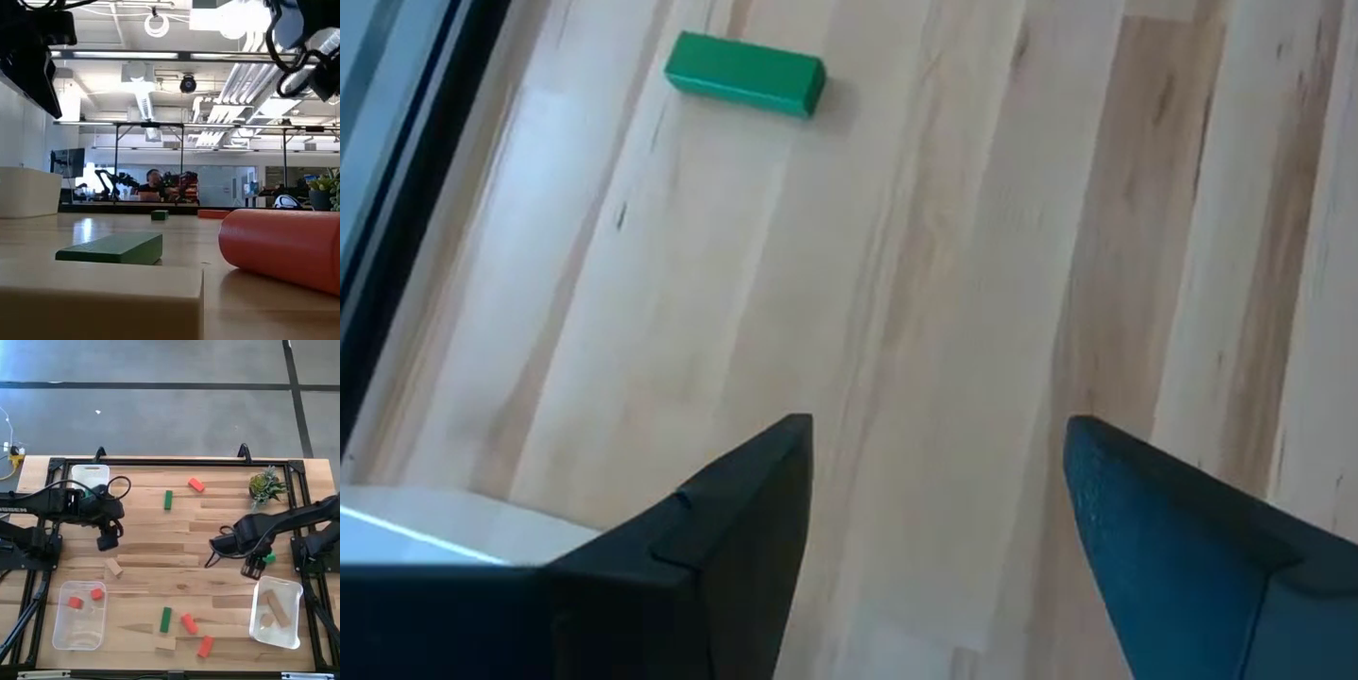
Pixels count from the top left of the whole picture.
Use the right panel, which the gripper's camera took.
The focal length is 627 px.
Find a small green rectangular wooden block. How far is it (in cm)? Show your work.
Pixel: (745, 72)
Edge pixels: (668, 58), (823, 90)
Span in pixels = sqrt((823 - 668)**2 + (90 - 58)**2) = 158 px
True span ~ 7.8 cm
Distance from the camera = focal length * true span / span in pixels = 627 * 7.8 / 158 = 31.0 cm
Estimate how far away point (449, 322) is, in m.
0.309
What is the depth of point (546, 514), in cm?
28.2
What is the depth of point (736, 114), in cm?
30.3
